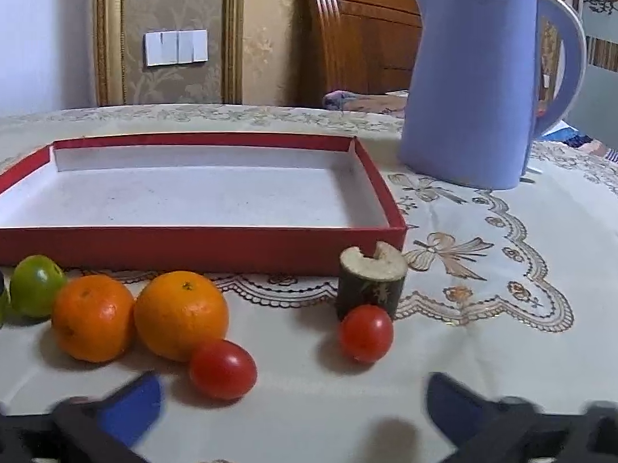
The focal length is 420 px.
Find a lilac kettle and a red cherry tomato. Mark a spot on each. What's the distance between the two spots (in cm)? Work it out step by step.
Lilac kettle: pixel (471, 124), depth ≈ 38.5 cm
Red cherry tomato: pixel (367, 329), depth ≈ 18.5 cm
Difference in the image plane ≈ 22.9 cm
Depth difference = 38.5 - 18.5 = 20.0 cm
Total distance = √(difference in the image plane² + depth difference²) = √(22.9² + 20.0²) = 30.4 cm
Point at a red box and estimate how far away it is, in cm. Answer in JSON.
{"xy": [269, 203], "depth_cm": 33.2}
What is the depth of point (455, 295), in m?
0.239
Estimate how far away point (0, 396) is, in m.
0.155
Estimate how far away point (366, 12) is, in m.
1.216
